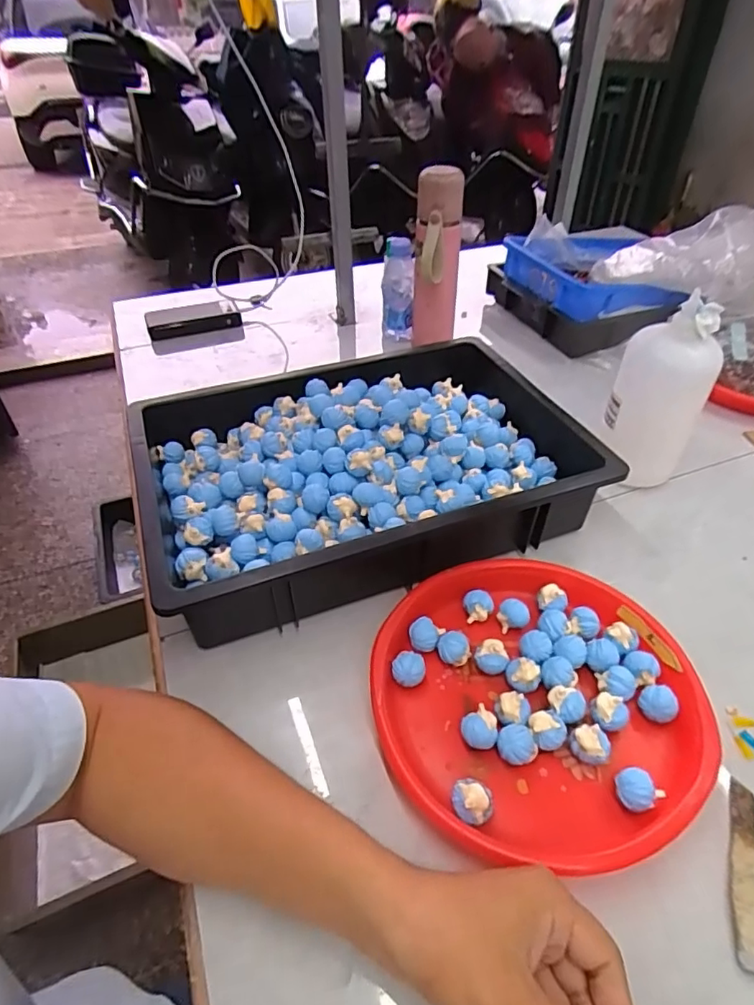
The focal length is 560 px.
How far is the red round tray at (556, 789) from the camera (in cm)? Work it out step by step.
Edges: (371, 716), (716, 716)
True size ≈ 28.0 cm
Apparent size = 716 − 371 = 345 px
Distance = focal length × true size ÷ apparent size = 560 × 28.0 ÷ 345 = 45.4 cm
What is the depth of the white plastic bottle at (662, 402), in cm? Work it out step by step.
Edges: (710, 302), (624, 486)
True size ≈ 22.3 cm
Apparent size = √((710 − 624)² + (486 − 302)²) = 203 px
Distance = focal length × true size ÷ apparent size = 560 × 22.3 ÷ 203 = 61.5 cm
